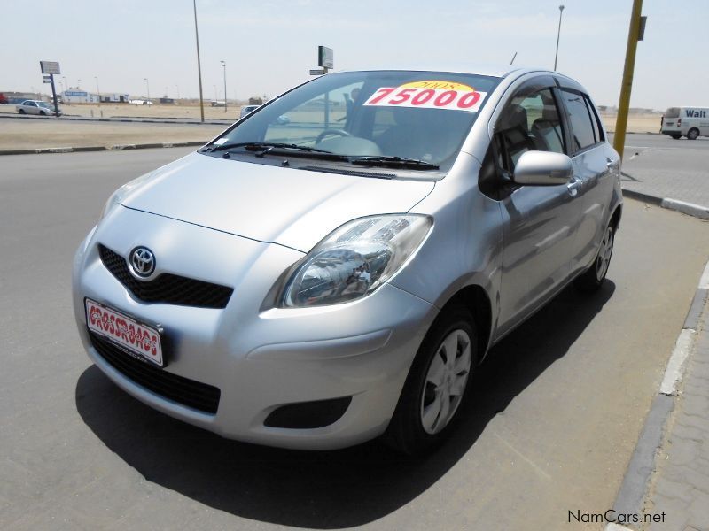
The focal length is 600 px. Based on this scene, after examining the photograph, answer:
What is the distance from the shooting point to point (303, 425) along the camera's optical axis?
218 cm

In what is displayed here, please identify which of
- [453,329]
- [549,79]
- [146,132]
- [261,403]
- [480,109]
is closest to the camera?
[261,403]

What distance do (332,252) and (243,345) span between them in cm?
47

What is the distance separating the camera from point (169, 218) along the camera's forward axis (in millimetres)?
2467

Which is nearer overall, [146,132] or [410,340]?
[410,340]

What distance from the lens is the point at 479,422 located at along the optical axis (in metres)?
2.95

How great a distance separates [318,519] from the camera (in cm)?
222

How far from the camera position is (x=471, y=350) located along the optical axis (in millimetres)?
2748

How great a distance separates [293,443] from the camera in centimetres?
219

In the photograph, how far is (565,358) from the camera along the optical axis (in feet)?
12.3

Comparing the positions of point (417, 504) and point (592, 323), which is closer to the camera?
point (417, 504)

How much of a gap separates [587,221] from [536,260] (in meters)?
1.03

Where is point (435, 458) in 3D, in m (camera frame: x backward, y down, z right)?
(-2.63, 0.86, 0.36)

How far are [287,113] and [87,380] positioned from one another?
1924mm

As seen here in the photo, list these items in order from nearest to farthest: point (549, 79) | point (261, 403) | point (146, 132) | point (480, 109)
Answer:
point (261, 403), point (480, 109), point (549, 79), point (146, 132)

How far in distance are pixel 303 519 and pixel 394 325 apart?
81 cm

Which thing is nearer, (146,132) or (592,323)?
(592,323)

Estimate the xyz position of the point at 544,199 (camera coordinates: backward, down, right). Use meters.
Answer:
(-3.23, -0.36, 1.03)

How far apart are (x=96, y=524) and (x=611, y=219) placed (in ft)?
14.4

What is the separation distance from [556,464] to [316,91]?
2.58 metres

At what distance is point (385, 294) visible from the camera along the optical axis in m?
2.16

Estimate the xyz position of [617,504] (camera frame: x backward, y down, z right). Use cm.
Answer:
(-236, 95, 104)

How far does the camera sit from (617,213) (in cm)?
507
